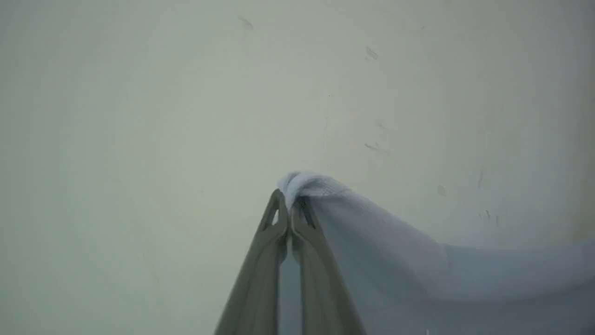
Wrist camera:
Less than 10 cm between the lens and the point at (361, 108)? Nope
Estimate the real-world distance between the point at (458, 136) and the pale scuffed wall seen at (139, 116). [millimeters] ~381 mm
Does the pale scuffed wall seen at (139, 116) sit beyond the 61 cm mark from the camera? Nope
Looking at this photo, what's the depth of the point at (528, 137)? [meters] ~0.312 m
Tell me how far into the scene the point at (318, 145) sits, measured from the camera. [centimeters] ~25.2 cm
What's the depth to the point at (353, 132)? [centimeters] ~25.8 cm
